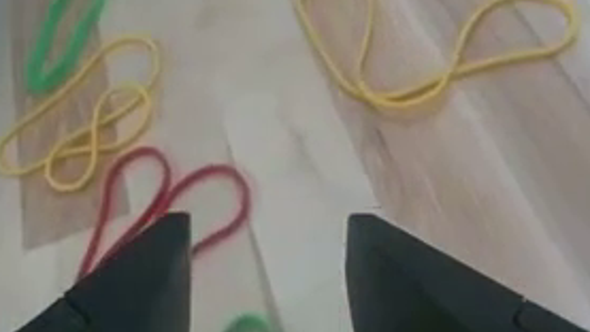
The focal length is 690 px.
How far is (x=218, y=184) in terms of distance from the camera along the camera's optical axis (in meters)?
0.260

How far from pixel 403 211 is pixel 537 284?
46 mm

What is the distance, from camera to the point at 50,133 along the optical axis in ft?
0.954

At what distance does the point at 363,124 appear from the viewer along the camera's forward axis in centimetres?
26.1

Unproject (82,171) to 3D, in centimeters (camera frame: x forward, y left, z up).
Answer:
(27.7, 8.8, -0.2)

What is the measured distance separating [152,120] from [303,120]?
0.064m

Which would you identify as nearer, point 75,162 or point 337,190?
point 337,190

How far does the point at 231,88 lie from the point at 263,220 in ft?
0.208

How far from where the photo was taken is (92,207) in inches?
10.50

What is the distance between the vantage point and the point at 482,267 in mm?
225

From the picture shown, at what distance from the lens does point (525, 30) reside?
267mm

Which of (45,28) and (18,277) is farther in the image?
(45,28)

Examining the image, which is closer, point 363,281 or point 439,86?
point 363,281

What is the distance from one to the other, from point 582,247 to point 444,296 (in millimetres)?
159

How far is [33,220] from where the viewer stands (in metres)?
0.270

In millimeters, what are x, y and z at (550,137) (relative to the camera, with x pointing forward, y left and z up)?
(243, -84, 10)

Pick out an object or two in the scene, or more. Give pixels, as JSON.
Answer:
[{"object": "long yellow band", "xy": [407, 96]}]

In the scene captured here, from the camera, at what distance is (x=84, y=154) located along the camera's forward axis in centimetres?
28.1
